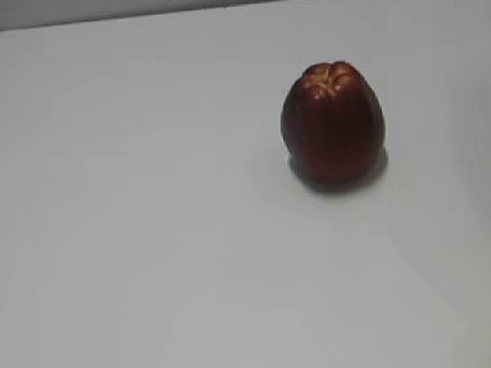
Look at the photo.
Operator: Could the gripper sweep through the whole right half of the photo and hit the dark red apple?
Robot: Yes.
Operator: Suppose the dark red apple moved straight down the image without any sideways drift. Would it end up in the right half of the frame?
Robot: Yes.
